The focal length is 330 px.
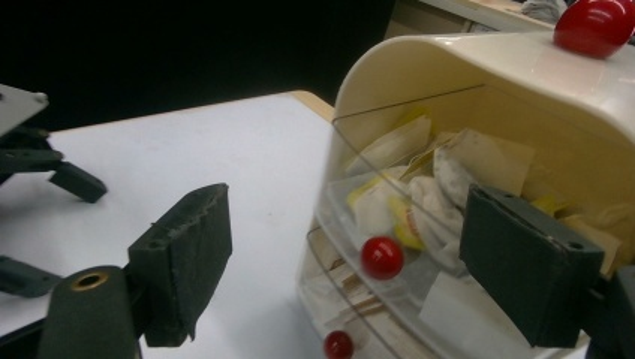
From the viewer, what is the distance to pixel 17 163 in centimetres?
24.1

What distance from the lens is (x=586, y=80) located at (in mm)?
102

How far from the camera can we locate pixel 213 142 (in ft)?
1.309

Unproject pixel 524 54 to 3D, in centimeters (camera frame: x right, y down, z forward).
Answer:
(7.5, -4.6, 11.6)

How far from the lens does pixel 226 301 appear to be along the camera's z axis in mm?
247

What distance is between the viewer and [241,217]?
0.315 m

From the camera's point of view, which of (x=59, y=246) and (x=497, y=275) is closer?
(x=497, y=275)

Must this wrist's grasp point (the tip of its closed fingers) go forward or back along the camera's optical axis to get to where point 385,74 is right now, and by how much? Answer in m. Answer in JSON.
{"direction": "forward", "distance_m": 0.037}

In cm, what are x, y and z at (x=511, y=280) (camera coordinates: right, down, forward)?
(4.7, 2.4, 7.7)

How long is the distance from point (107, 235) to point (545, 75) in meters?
0.312

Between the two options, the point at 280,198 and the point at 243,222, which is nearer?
the point at 243,222

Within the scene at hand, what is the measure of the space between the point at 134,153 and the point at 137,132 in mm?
44

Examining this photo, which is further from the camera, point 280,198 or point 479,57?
point 280,198

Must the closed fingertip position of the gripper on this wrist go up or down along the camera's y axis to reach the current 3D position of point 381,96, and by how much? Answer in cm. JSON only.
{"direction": "up", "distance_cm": 5.1}

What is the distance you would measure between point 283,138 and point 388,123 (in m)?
0.269

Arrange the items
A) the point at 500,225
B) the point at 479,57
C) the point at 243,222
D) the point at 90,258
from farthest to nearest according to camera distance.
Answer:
1. the point at 243,222
2. the point at 90,258
3. the point at 479,57
4. the point at 500,225

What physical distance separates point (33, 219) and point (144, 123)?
6.77 inches

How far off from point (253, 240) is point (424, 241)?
181 mm

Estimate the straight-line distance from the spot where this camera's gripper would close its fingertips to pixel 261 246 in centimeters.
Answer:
19.6

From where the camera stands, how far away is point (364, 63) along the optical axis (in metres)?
0.136

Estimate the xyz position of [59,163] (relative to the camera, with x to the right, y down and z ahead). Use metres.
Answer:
(-0.218, -0.014, 0.273)

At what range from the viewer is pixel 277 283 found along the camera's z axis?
0.266 meters

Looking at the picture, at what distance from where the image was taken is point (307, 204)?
0.347 metres

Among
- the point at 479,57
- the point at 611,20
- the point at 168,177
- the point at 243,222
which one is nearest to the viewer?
the point at 479,57

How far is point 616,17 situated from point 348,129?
0.371 feet

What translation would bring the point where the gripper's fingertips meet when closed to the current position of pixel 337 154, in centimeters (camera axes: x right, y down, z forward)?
(0.2, -2.2, 5.9)

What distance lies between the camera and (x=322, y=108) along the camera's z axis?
53.7 cm
